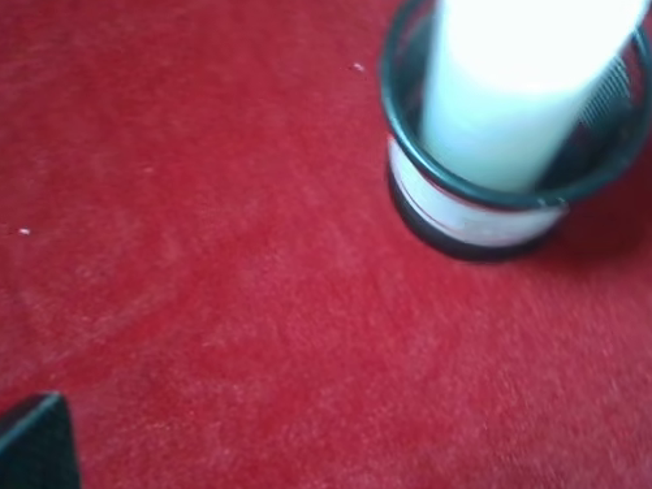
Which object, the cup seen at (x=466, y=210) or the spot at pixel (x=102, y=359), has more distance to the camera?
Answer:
The spot at pixel (x=102, y=359)
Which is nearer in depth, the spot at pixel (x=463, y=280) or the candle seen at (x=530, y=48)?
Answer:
The candle seen at (x=530, y=48)
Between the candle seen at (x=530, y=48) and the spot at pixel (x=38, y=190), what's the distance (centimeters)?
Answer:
23.6 cm
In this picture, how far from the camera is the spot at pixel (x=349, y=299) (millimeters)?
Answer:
334 mm
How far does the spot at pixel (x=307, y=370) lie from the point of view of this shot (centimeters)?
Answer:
32.8 cm
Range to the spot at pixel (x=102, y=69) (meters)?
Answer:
0.362 m
